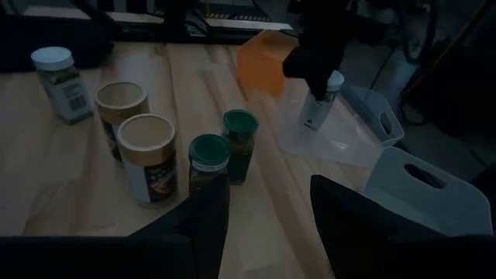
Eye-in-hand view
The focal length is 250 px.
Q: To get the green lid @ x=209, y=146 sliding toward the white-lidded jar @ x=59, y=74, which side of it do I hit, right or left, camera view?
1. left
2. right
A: 2. right
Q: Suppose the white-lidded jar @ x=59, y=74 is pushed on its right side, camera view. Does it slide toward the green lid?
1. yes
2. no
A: 2. no
